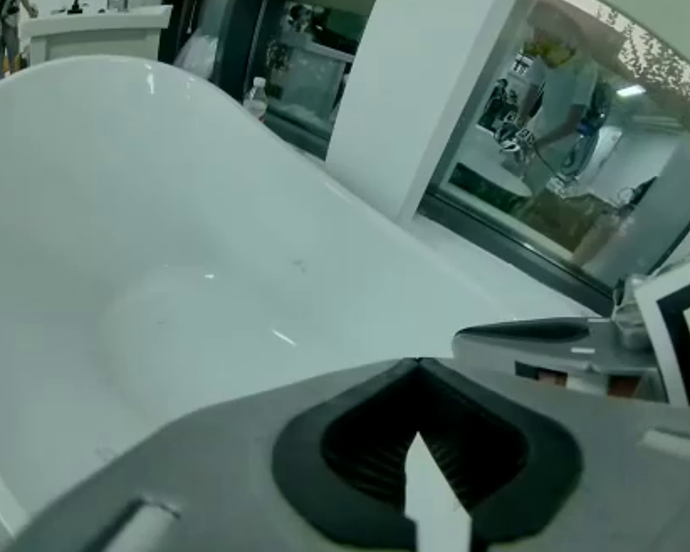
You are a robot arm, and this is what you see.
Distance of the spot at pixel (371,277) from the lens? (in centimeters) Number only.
52.1
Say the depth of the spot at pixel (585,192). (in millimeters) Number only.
557
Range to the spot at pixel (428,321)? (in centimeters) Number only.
48.8
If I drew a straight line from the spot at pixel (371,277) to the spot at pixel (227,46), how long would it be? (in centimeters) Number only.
108.3
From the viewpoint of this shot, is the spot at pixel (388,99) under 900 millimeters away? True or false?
True
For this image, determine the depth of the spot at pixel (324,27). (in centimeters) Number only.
73.4
